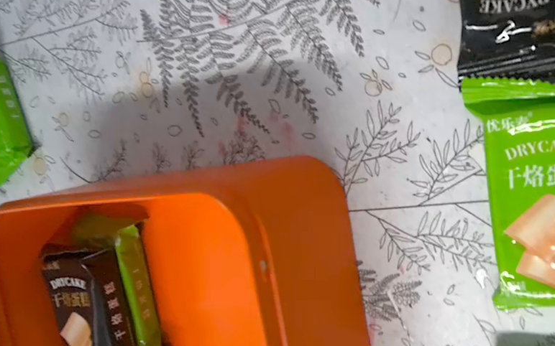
more distant of the surface at 31,174 / the surface at 128,144 = surface at 31,174
the surface at 534,265 → the surface at 31,174 length (cm) = 32.5
the surface at 193,227 depth from viewpoint (cm) = 28.1
the surface at 534,265 depth estimate (cm) = 15.6
the surface at 162,77 range from camera (cm) = 27.9
the surface at 390,1/the surface at 497,4 farther from lens = surface at 390,1
distance the surface at 162,77 to the surface at 128,144 (cm) = 4.8
dist the surface at 497,4 to the surface at 390,1 (cm) = 5.1
